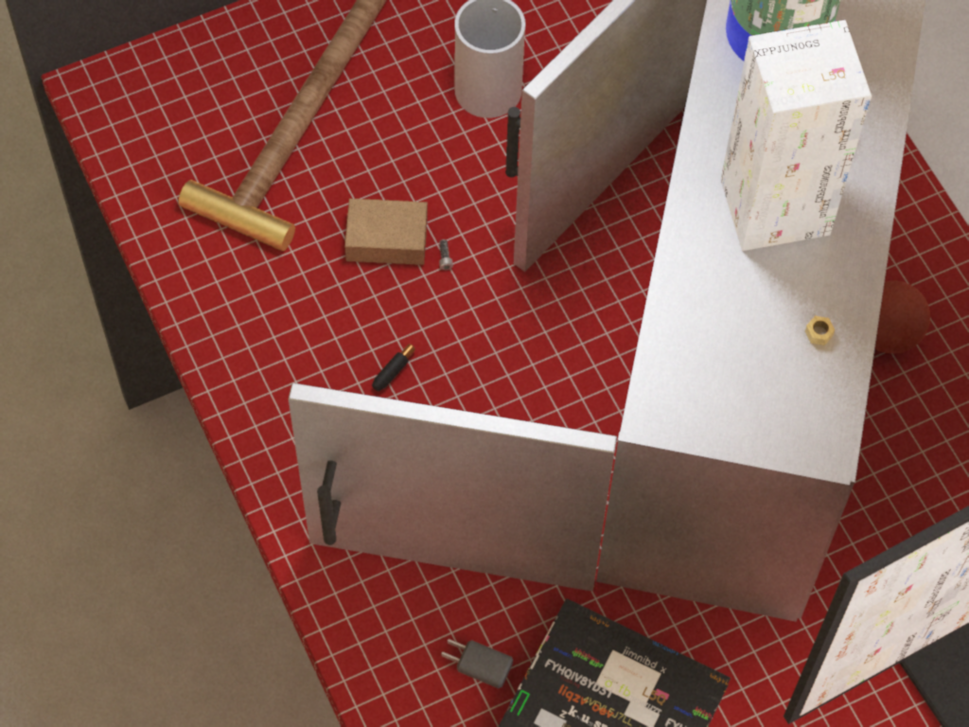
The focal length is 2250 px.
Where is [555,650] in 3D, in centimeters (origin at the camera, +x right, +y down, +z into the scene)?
(6.1, 24.5, 191.9)

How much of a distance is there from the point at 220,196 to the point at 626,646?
1.890 feet

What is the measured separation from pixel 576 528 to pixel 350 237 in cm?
40.5

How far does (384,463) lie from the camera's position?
1796mm

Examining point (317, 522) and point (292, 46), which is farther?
point (292, 46)

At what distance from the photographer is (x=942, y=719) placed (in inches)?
75.08

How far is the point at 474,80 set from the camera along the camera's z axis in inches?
84.02

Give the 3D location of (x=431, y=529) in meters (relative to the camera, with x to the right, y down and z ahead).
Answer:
(-0.045, 0.140, 1.902)

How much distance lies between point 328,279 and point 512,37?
0.970 feet

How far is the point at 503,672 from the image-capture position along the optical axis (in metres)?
1.914

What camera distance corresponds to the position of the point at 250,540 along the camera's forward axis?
278.7 cm

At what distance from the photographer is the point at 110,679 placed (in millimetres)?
2704

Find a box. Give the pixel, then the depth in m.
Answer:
(386, 231), 2.093 m

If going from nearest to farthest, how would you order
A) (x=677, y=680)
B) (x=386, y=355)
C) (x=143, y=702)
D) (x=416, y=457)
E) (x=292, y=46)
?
(x=416, y=457), (x=677, y=680), (x=386, y=355), (x=292, y=46), (x=143, y=702)

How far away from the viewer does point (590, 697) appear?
1.901 m

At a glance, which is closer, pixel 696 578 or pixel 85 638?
pixel 696 578

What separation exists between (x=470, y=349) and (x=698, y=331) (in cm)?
36.8

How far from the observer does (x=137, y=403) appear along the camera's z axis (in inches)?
112.69
